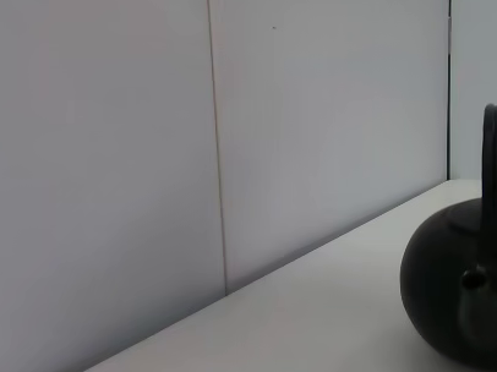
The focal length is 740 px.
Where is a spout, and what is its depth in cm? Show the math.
Position in the image: (482, 312)
Opposite edges: (482, 269), (482, 350)
Span in pixels = 350 - 269 = 81 px
Actual span ~ 4.7 cm
Distance from the camera = focal length * actual span / span in pixels = 740 * 4.7 / 81 = 42.9 cm
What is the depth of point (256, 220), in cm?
64.6
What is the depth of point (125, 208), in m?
0.525
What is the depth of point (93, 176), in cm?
50.0
